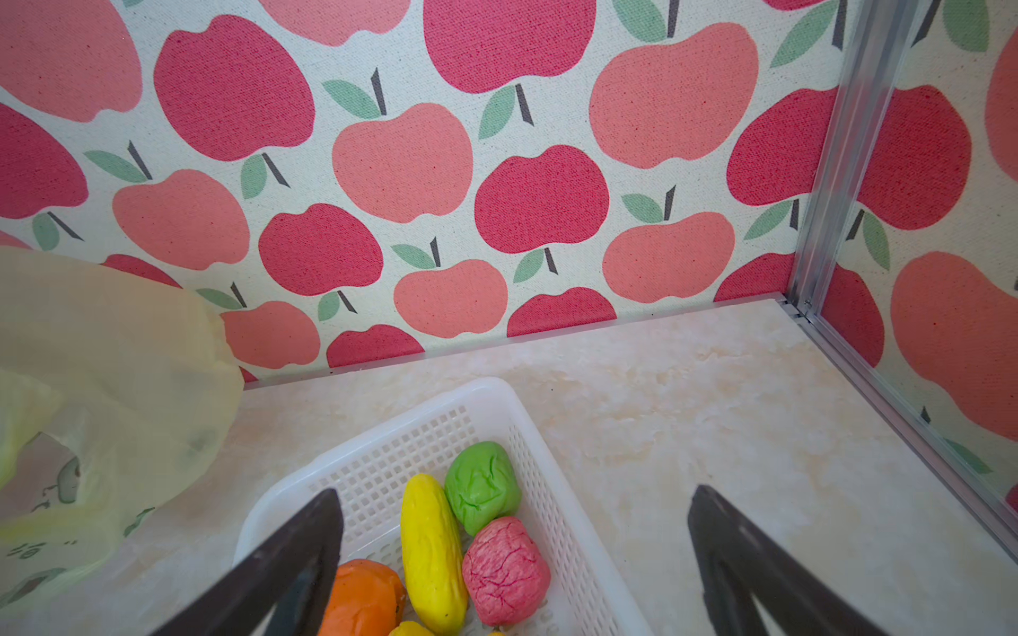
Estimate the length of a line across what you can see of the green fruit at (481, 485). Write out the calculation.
Physical span ≈ 6.5 cm
Opposite edges: (449, 503), (513, 468)
Span in pixels = √((513 - 449)² + (503 - 468)²) = 73 px
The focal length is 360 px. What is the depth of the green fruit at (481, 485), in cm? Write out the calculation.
Depth = focal length × physical span / span in pixels = 360 × 6.5 / 73 = 32.1 cm
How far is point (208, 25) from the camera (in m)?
0.391
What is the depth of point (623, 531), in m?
0.336
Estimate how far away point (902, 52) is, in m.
0.352
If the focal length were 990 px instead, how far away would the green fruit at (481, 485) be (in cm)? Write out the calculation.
Depth = focal length × physical span / span in pixels = 990 × 6.5 / 73 = 88.2 cm
